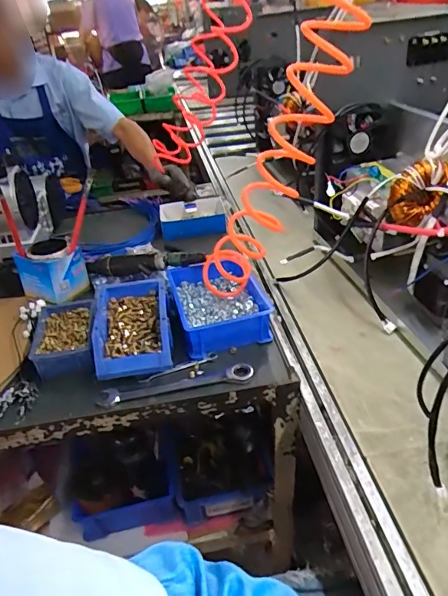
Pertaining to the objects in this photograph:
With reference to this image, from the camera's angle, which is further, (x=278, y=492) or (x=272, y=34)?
(x=272, y=34)

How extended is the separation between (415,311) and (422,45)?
0.503 meters

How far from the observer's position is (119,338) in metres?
0.735

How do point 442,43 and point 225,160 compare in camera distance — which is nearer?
point 442,43

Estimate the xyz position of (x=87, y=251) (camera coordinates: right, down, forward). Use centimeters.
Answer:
(-33.0, -11.2, 109.3)

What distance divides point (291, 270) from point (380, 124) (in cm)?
34.2

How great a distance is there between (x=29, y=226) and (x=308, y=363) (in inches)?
25.95

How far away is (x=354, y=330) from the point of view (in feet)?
2.596

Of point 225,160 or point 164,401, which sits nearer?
point 164,401

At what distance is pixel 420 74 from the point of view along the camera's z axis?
906mm

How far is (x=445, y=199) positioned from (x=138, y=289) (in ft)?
1.695

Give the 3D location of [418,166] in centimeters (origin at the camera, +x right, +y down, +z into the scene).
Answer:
(31.2, -21.1, 72.8)

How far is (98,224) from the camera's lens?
1.211 m

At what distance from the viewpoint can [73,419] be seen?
0.639m

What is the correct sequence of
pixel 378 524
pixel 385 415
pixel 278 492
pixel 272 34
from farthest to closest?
pixel 272 34, pixel 278 492, pixel 385 415, pixel 378 524

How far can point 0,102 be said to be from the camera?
1562 mm

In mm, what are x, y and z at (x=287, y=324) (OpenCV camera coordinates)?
(113, 47, 813)

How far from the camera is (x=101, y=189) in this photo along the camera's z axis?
2.563 metres

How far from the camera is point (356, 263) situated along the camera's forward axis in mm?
833

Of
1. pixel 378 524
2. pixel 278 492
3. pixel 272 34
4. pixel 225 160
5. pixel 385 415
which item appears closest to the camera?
pixel 378 524

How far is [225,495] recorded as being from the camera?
0.909 meters

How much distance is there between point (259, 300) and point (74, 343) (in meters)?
0.316

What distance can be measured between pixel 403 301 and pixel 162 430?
2.063 feet
